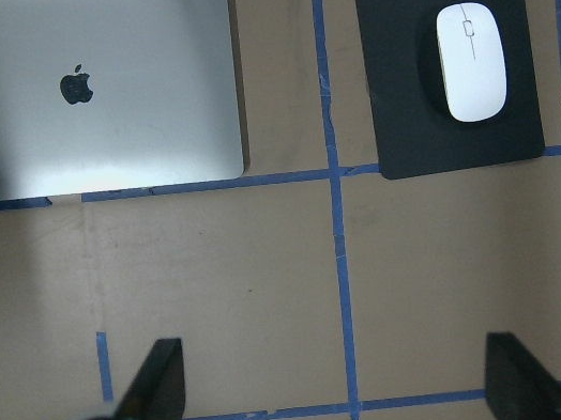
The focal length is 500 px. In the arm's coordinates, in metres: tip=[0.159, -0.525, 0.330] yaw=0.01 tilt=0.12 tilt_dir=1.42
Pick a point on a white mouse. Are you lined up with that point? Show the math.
White mouse: at (469, 42)
Spot straight below the gripper: (303, 233)
Error right in the image: about 0.155 m
Error up in the image: about 0.176 m
Image right, in the arm's axes = (cos(yaw), sin(yaw)) = (cos(0.01), sin(0.01)) = (1.000, 0.010)
Image up, in the arm's axes = (-sin(yaw), cos(yaw)) = (-0.010, 1.000)
Move = error right * image right + error up * image up = 0.155 * (1.000, 0.010) + 0.176 * (-0.010, 1.000) = (0.153, 0.178) m
Target = tip + move = (0.159, -0.525) + (0.153, 0.178) = (0.312, -0.347) m
Distance to move = sqrt(0.153^2 + 0.178^2) = 0.235 m
Lined up (within 0.02 m)? 0.235 >= 0.02, so no
